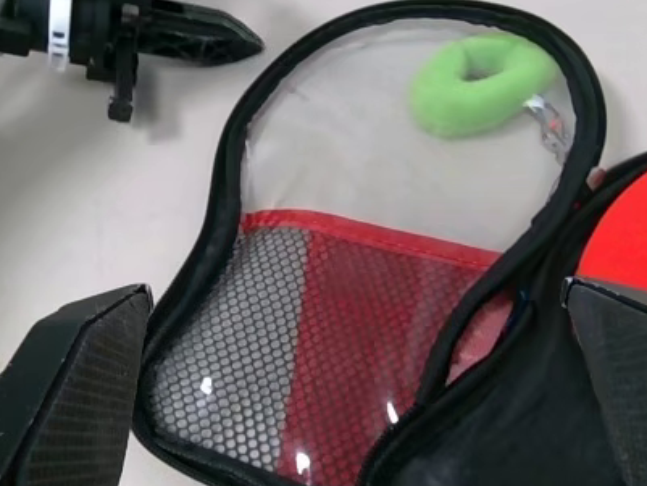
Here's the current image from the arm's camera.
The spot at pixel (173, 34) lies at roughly 0.358 m from the camera.
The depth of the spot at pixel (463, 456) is 0.218 m.
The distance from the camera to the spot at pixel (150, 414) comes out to 0.245 m.
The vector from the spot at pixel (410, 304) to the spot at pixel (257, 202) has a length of 0.096 m.
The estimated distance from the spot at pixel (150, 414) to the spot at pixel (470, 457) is 0.121 m.
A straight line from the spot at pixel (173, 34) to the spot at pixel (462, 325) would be 0.233 m long.
